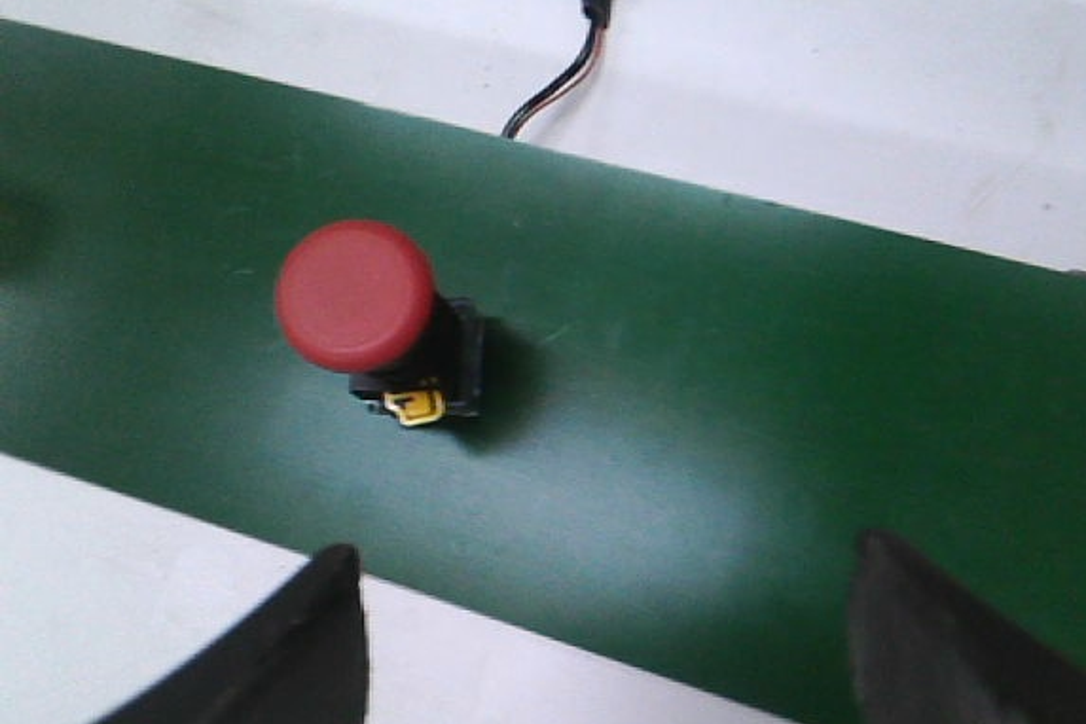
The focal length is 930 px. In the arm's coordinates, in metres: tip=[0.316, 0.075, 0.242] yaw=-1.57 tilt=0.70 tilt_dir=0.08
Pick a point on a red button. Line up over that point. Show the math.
Red button: at (355, 283)
Where the gripper would land: (658, 649)
Error right in the image ≈ -0.064 m
Error up in the image ≈ 0.077 m
Image right, in the arm's axes = (cos(yaw), sin(yaw)) = (cos(-1.57), sin(-1.57)) = (0.001, -1.000)
Image up, in the arm's axes = (-sin(yaw), cos(yaw)) = (1.000, 0.001)
Move = error right × image right + error up × image up = -0.064 × (0.001, -1.000) + 0.077 × (1.000, 0.001) = (0.077, 0.064) m
Target = tip + move = (0.316, 0.075) + (0.077, 0.064) = (0.393, 0.139) m
Distance to move = √(0.077² + 0.064²) = 0.100 m
Lined up to begin with (within 0.02 m)? 0.100 ≥ 0.02, so no
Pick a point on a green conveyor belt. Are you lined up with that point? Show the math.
Green conveyor belt: at (734, 381)
Where the gripper would land: (658, 649)
Error right in the image ≈ 0.025 m
Error up in the image ≈ 0.076 m
Image right, in the arm's axes = (cos(yaw), sin(yaw)) = (cos(-1.57), sin(-1.57)) = (0.001, -1.000)
Image up, in the arm's axes = (-sin(yaw), cos(yaw)) = (1.000, 0.001)
Move = error right × image right + error up × image up = 0.025 × (0.001, -1.000) + 0.076 × (1.000, 0.001) = (0.076, -0.025) m
Target = tip + move = (0.316, 0.075) + (0.076, -0.025) = (0.392, 0.050) m
Distance to move = √(0.076² + (-0.025)²) = 0.080 m
Lined up (within 0.02 m)? 0.080 ≥ 0.02, so no
